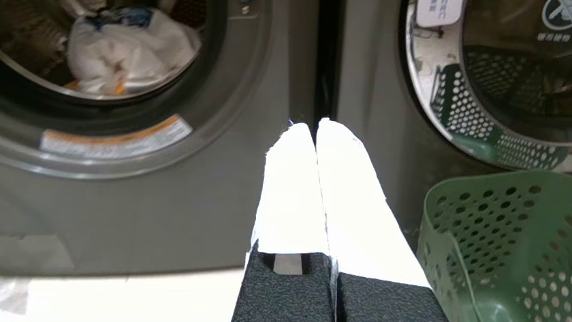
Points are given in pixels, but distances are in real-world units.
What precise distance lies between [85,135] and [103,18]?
0.267 metres

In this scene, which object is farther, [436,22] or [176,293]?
[176,293]

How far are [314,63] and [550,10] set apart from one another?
30.3 centimetres

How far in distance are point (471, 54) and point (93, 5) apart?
0.876 meters

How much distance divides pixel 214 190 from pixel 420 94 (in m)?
0.368

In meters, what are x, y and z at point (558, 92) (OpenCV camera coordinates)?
(0.377, -0.095, 0.616)

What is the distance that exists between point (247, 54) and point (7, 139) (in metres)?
0.402

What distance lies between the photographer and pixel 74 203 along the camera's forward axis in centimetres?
74.6

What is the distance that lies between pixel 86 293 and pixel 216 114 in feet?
1.583

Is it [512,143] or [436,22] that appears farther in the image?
[512,143]

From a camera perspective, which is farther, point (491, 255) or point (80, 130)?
point (491, 255)

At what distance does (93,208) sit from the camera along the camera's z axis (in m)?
0.756

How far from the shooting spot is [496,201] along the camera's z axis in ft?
2.351

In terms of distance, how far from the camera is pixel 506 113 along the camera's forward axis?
0.630 metres

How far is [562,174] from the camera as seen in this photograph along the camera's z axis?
0.684 meters

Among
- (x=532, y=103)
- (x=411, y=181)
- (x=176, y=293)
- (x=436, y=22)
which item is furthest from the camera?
(x=176, y=293)

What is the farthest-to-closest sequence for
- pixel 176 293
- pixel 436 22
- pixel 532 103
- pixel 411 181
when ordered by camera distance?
pixel 176 293 → pixel 411 181 → pixel 532 103 → pixel 436 22

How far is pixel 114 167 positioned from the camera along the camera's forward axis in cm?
70.6

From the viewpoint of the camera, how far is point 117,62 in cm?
76.9

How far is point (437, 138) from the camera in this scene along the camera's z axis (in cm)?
66.4

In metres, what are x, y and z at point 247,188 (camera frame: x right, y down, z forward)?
(-0.069, 0.047, 0.762)

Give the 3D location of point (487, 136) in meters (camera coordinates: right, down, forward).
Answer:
(0.293, -0.036, 0.650)

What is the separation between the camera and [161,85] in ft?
2.429
